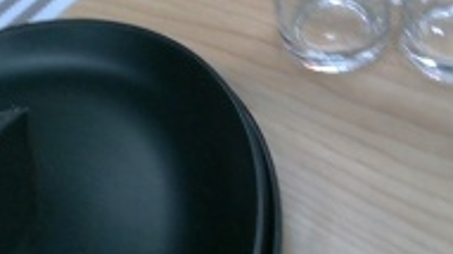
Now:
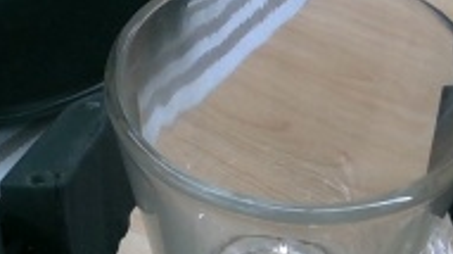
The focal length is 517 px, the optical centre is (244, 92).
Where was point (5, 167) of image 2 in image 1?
out of view
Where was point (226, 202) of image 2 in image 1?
moved
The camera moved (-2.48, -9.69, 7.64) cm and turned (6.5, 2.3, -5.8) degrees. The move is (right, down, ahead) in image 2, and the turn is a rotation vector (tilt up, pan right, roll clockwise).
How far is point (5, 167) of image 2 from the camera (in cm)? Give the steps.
In image 1: out of view, so can't triangulate
Depth by eye ≈ 27.6 cm
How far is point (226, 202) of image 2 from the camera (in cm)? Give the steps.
In image 1: it moved, so can't triangulate
Depth by eye ≈ 6.7 cm
